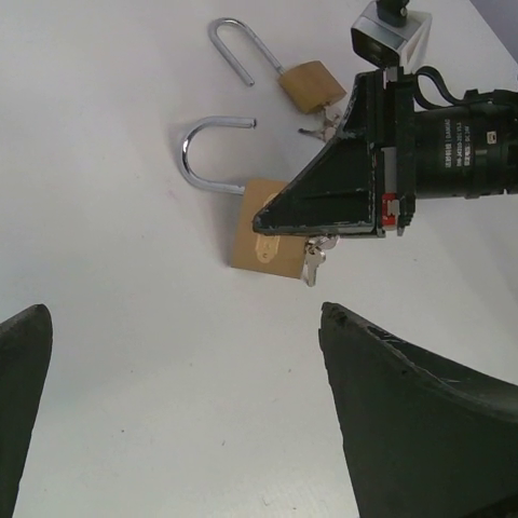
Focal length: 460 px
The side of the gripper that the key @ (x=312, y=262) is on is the right.
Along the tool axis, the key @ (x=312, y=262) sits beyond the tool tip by one hundred thirty-two millimetres.
